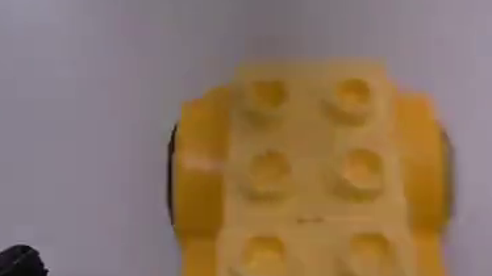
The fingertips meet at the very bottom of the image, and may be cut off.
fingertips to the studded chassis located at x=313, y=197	0.1 inches right, 0.6 inches up, 0.1 inches forward
